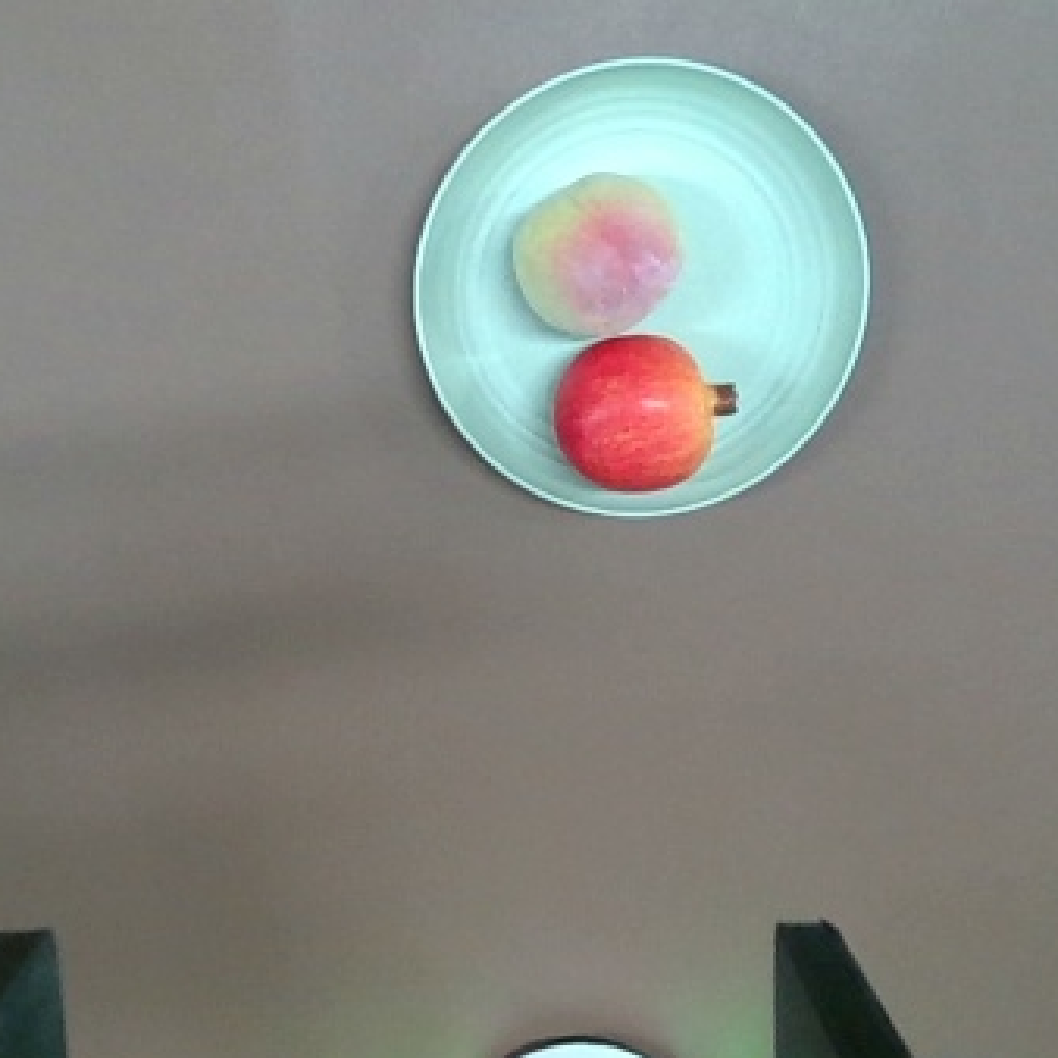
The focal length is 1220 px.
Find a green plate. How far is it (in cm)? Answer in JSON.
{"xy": [765, 305], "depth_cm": 61.2}
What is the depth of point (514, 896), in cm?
70.9
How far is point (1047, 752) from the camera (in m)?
0.68
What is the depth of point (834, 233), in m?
0.59
